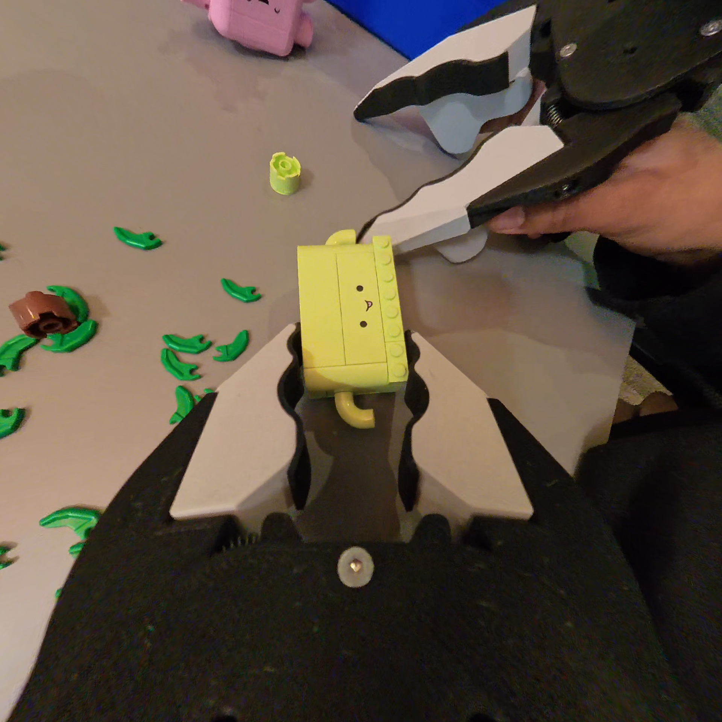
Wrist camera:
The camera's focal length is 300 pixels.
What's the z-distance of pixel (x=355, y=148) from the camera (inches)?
Around 7.6 in.
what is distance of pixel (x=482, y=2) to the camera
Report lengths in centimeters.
Around 18.8 cm.
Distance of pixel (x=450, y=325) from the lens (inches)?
Around 7.1 in.
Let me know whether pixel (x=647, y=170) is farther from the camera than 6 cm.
Yep.
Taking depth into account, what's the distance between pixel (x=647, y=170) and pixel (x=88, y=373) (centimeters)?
Around 25.7 cm.
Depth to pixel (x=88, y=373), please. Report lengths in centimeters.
Around 12.3 cm.
